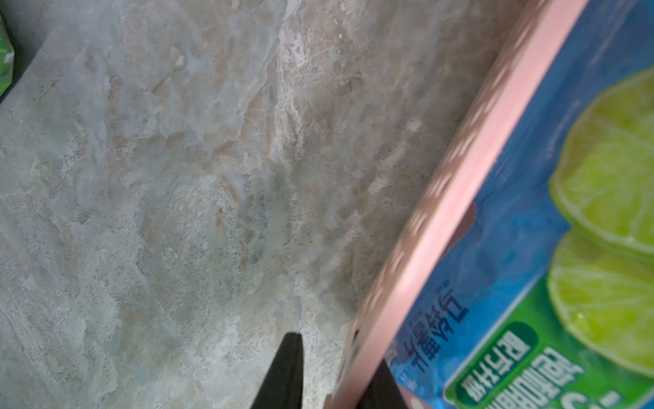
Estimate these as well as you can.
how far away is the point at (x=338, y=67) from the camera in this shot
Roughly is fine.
15 centimetres
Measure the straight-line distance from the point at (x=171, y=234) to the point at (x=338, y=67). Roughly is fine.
16 centimetres
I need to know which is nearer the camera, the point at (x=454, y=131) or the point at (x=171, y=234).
the point at (x=454, y=131)
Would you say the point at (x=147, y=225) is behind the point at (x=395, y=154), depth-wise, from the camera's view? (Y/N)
Y
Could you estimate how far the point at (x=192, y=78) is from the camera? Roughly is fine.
17 centimetres
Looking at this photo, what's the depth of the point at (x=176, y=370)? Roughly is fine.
18 centimetres
